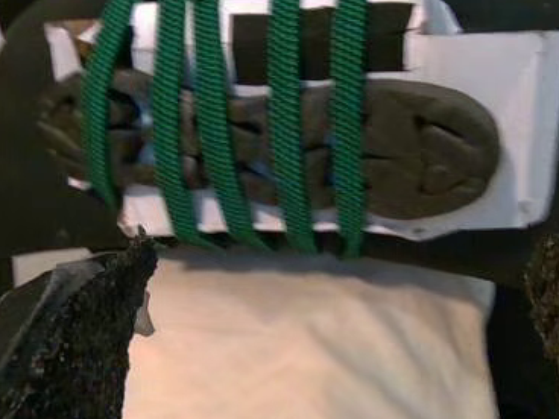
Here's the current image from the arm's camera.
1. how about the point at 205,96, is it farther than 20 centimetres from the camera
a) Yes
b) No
a
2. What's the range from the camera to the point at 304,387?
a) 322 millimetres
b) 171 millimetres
a
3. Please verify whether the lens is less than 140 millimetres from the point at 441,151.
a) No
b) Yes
a
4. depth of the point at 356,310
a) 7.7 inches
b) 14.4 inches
b
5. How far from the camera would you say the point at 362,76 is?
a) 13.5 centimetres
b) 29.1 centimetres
b
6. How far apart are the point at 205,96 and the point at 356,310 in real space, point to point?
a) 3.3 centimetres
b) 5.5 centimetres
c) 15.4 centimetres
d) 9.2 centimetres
c
